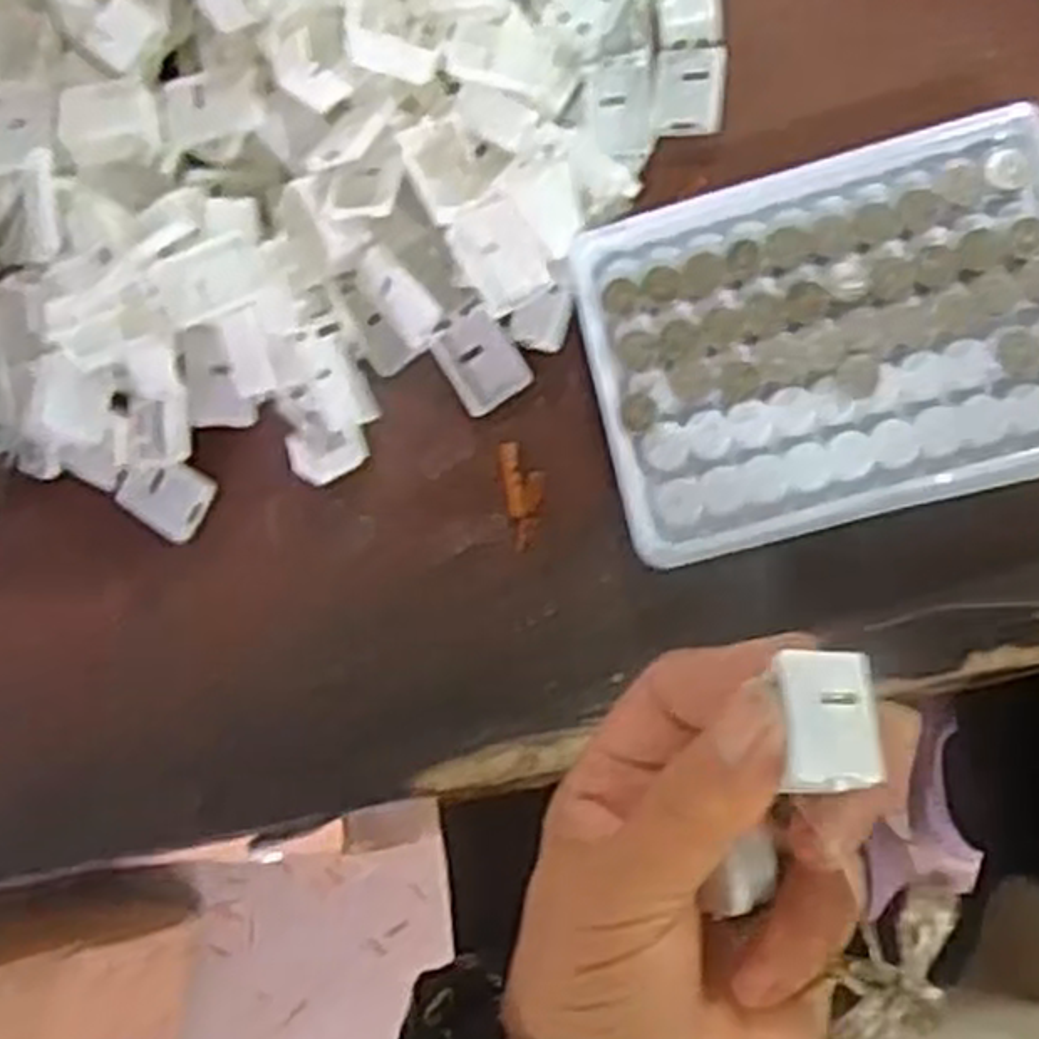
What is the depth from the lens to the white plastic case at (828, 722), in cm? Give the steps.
Edges: (827, 650), (827, 795)
True size parallel to the image plane ≈ 2.8 cm
Apparent size = 795 - 650 = 145 px
Focal length ≈ 1230 px
Depth = focal length * true size / apparent size = 1230 * 2.8 / 145 = 23.8 cm
